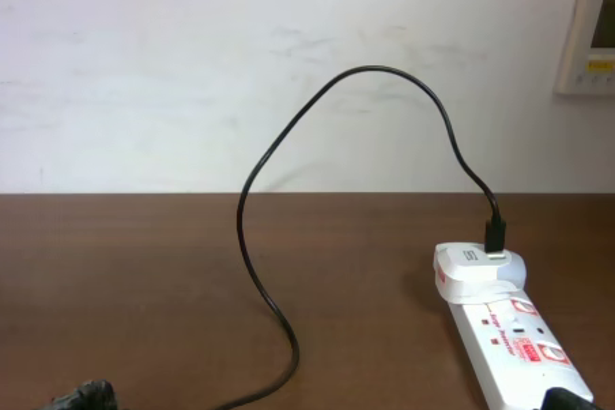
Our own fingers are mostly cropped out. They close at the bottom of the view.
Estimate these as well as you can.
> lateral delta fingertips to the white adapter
right by 12.8 cm
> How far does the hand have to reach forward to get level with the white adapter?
16.8 cm
